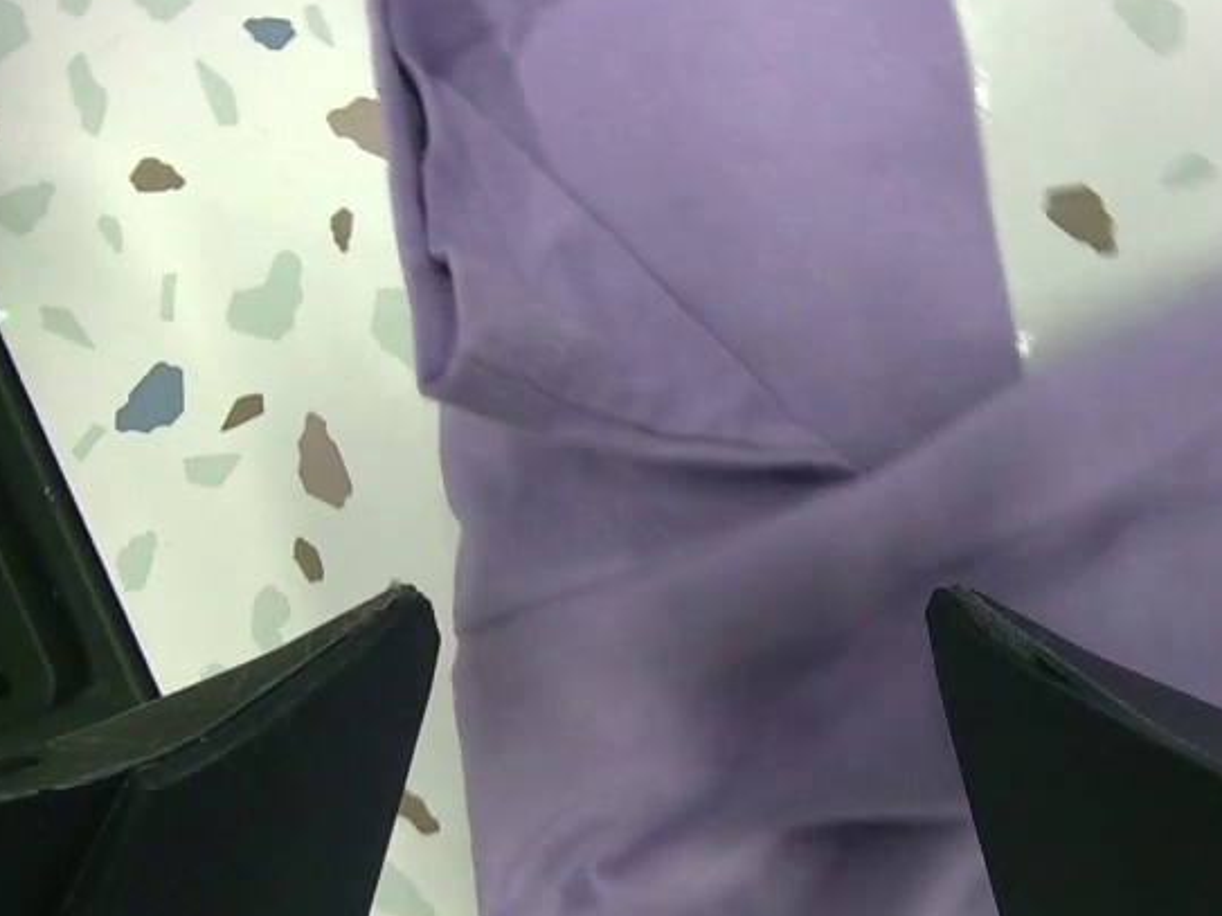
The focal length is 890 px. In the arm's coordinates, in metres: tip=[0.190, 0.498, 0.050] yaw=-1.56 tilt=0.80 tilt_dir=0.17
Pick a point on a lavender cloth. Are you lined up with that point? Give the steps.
Lavender cloth: pixel (721, 365)
Spot straight below the gripper: (701, 575)
Gap right in the image ≈ 0.003 m
Gap up in the image ≈ 0.042 m
Image right, in the arm's axes = (cos(yaw), sin(yaw)) = (cos(-1.56), sin(-1.56)) = (0.011, -1.000)
Image up, in the arm's axes = (-sin(yaw), cos(yaw)) = (1.000, 0.011)
Move = gap right · image right + gap up · image up = 0.003 · (0.011, -1.000) + 0.042 · (1.000, 0.011) = (0.042, -0.003) m
Target = tip + move = (0.190, 0.498) + (0.042, -0.003) = (0.232, 0.495) m
Distance to move = √(0.042² + (-0.003)²) = 0.042 m
Lined up (within 0.02 m)? 0.042 ≥ 0.02, so no
